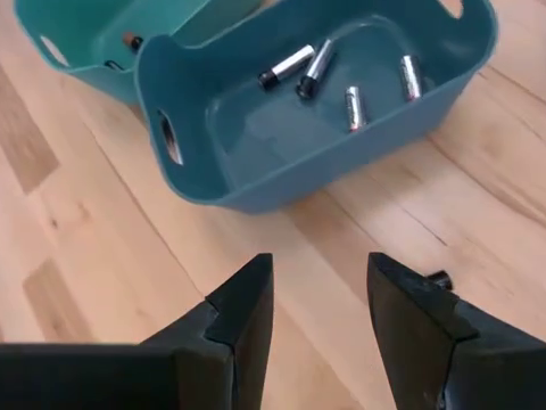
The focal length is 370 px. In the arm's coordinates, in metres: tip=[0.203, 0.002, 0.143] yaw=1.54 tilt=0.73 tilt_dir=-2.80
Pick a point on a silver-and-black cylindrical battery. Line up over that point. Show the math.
Silver-and-black cylindrical battery: pixel (273, 75)
Spot straight below the gripper: (368, 303)
Gap right in the image ~ -0.059 m
Gap up in the image ~ 0.176 m
Image right, in the arm's axes = (cos(yaw), sin(yaw)) = (cos(1.54), sin(1.54)) = (0.031, 1.000)
Image up, in the arm's axes = (-sin(yaw), cos(yaw)) = (-1.000, 0.031)
Move = gap right * image right + gap up * image up = -0.059 * (0.031, 1.000) + 0.176 * (-1.000, 0.031) = (-0.178, -0.054) m
Goal = tip + move = (0.203, 0.002) + (-0.178, -0.054) = (0.025, -0.052) m
Length of the move = sqrt((-0.178)**2 + (-0.054)**2) = 0.186 m
Lined up to begin with (within 0.02 m)? 0.186 >= 0.02, so no
